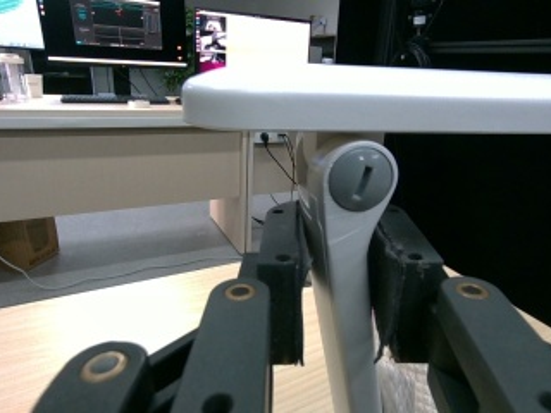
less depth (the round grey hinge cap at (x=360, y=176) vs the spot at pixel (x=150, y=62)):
The round grey hinge cap at (x=360, y=176).
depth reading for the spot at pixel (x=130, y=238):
7 feet.
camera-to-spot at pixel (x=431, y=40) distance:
4 feet.
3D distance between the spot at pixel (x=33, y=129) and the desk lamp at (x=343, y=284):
5 feet.
